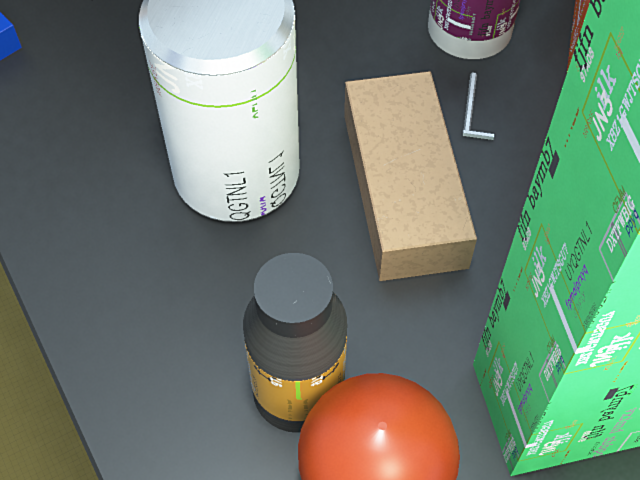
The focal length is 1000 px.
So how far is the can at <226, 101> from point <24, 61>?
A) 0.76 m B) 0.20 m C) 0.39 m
B
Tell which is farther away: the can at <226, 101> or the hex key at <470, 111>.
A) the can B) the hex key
B
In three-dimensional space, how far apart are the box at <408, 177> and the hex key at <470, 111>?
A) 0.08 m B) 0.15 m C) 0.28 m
A
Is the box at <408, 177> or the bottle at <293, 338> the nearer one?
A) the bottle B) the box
A
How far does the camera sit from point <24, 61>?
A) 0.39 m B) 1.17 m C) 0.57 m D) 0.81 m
C
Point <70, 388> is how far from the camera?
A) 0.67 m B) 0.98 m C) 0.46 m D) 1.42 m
C
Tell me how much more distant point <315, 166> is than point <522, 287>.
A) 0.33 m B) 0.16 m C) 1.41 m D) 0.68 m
B
